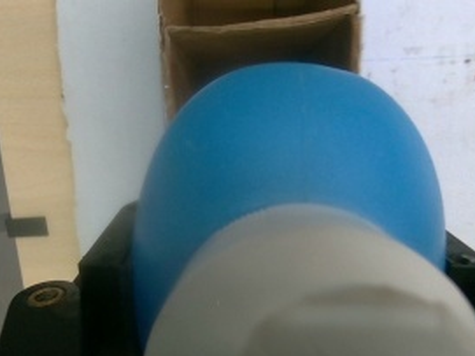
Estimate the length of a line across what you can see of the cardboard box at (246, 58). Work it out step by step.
True size ≈ 9.9 cm
Endpoints: (162, 58), (358, 58)
Size in pixels = 358 - 162 = 196 px
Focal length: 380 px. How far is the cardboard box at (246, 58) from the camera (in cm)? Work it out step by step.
Depth = focal length · true size / size in pixels = 380 · 9.9 / 196 = 19.2 cm
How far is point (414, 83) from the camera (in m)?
0.34
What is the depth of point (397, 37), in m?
0.34
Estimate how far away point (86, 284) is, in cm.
9.0
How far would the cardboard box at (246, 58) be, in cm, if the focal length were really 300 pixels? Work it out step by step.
Depth = focal length · true size / size in pixels = 300 · 9.9 / 196 = 15.2 cm
